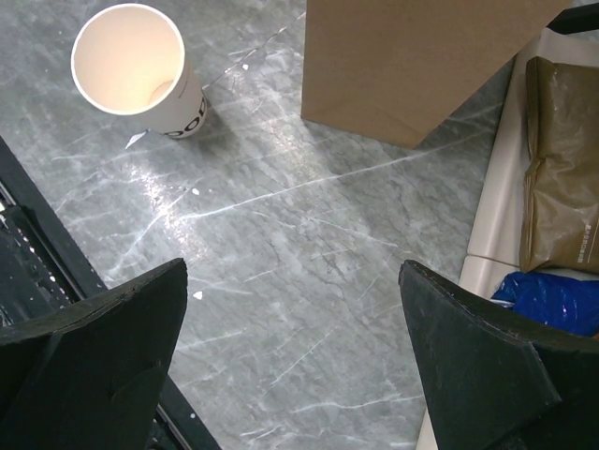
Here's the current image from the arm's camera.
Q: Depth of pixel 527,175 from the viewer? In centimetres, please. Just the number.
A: 33.0
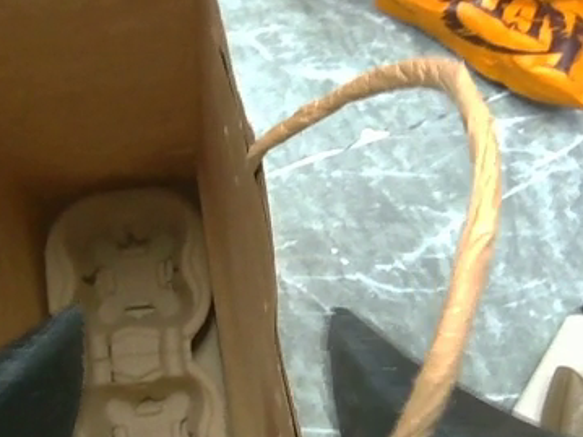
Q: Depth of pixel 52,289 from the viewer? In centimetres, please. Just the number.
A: 39.7
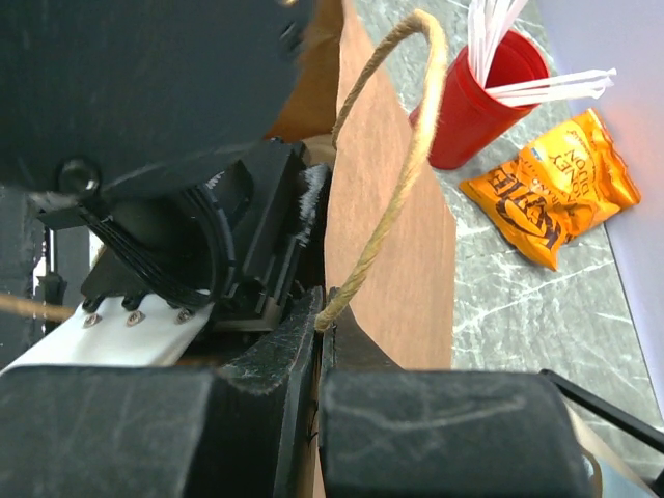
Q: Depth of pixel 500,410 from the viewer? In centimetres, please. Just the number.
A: 3.2
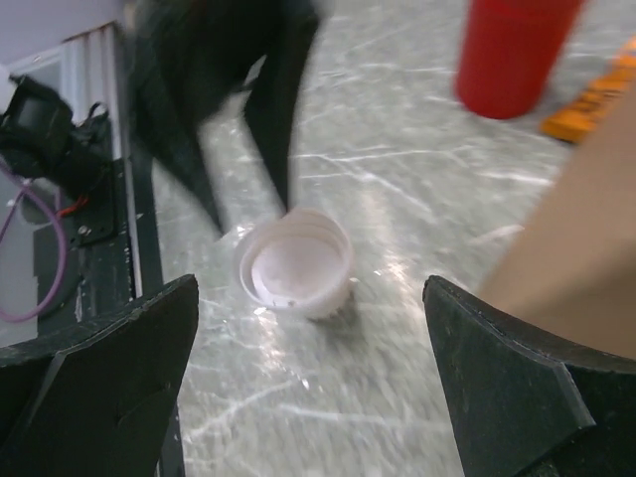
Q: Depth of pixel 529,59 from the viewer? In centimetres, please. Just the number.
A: 37.5
